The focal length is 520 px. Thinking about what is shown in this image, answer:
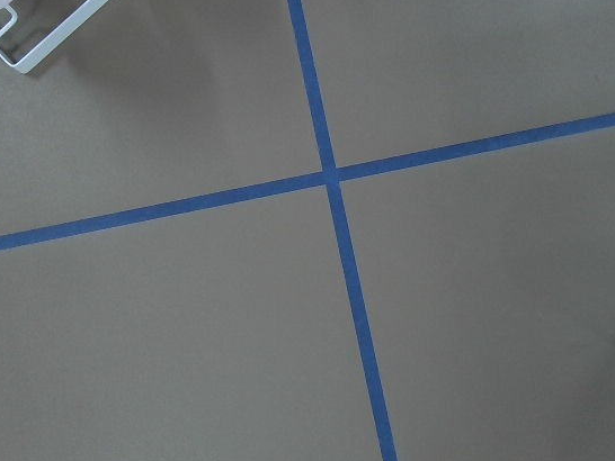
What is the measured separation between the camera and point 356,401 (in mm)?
367

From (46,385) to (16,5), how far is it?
0.911 ft

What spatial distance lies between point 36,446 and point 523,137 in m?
0.408

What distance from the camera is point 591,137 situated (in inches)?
14.57

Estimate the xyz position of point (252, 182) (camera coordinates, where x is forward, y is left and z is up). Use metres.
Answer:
(0.378, 0.039, 0.034)

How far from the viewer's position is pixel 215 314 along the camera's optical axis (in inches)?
14.75

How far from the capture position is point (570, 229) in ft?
1.205

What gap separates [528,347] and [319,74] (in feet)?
0.808

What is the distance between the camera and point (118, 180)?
382 mm

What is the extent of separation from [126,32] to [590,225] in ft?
1.197

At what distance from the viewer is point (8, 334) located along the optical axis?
380 millimetres

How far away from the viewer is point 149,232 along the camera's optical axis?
1.245 ft

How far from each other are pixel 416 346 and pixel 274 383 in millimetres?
103

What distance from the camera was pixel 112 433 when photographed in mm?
373

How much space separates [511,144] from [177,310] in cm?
26.7

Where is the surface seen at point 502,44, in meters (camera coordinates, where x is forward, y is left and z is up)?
(0.376, -0.143, 0.136)

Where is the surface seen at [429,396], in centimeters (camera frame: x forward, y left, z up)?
(36.6, -8.6, -11.6)

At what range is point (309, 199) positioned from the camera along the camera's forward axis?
0.376m
